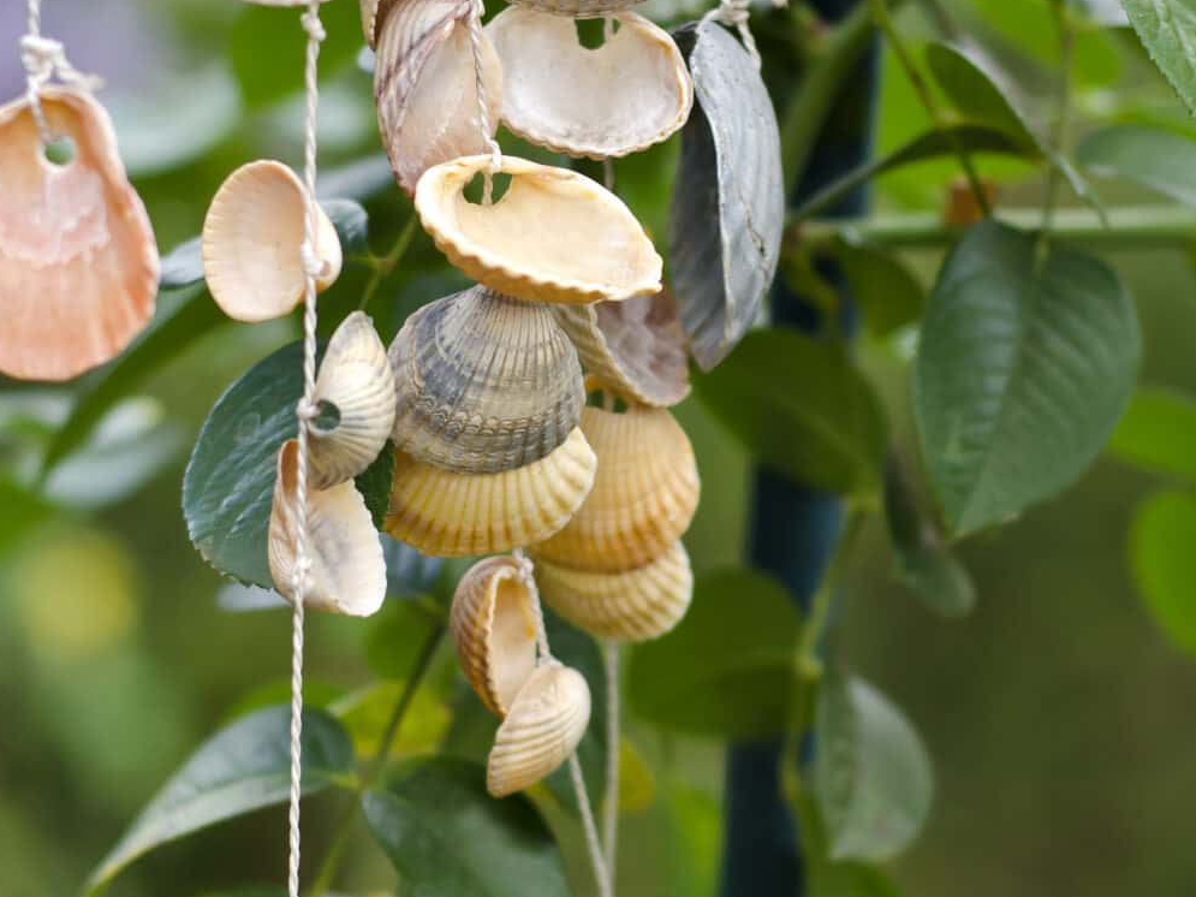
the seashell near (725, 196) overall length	0.038m
